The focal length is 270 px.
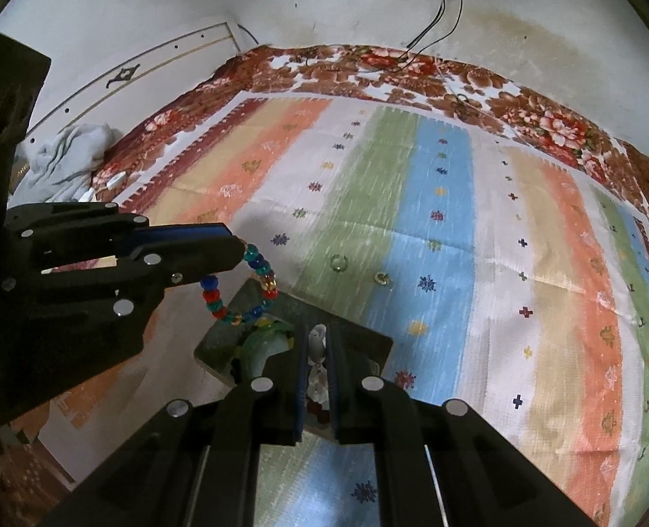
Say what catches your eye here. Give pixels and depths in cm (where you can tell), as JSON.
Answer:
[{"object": "dark red bead bracelet", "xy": [318, 412]}, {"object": "striped cloth", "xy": [450, 245], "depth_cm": 33.1}, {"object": "floral blanket", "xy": [539, 113]}, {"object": "pale pink-white bead bracelet", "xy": [316, 357]}, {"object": "green bangle", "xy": [265, 339]}, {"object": "dark square tray", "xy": [362, 334], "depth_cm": 20.5}]

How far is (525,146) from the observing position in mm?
503

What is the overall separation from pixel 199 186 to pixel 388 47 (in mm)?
883

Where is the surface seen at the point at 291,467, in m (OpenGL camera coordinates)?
(-0.028, -0.179, -0.188)

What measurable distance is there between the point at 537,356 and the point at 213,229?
0.348 metres

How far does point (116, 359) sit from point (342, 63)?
0.998 metres

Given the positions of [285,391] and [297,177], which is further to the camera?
[297,177]

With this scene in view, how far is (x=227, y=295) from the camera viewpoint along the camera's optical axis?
29.8cm

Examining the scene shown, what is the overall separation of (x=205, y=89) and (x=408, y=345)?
970mm

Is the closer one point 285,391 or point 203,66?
point 285,391

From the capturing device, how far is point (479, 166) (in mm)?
435

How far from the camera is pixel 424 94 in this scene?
2.070 ft

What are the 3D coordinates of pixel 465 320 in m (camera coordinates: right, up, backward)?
(0.159, -0.064, -0.270)

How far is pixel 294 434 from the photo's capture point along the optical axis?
66 mm

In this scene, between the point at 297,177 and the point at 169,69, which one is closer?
the point at 297,177

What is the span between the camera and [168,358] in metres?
0.248

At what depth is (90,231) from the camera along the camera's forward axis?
0.088m

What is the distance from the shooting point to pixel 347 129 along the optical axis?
513 millimetres
